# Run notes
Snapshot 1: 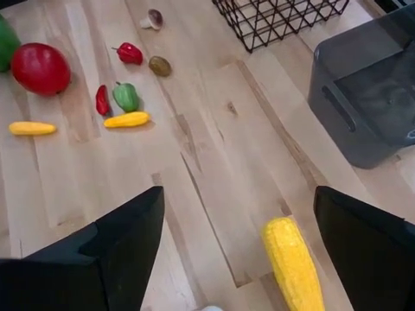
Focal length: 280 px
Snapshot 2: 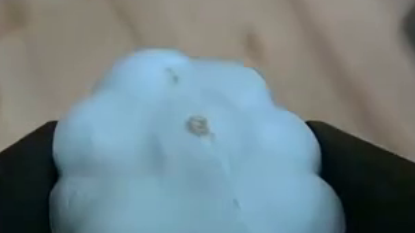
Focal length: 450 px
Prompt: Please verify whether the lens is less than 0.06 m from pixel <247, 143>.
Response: no

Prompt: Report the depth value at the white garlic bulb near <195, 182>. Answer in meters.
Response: 0.079 m

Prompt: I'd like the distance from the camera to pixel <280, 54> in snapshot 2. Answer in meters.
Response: 0.308 m

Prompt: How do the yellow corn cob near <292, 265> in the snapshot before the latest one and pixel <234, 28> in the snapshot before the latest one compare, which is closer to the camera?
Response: the yellow corn cob near <292, 265> in the snapshot before the latest one

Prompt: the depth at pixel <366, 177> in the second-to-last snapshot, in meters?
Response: 0.313 m

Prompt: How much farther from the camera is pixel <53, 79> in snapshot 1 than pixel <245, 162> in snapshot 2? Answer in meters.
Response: 0.303 m

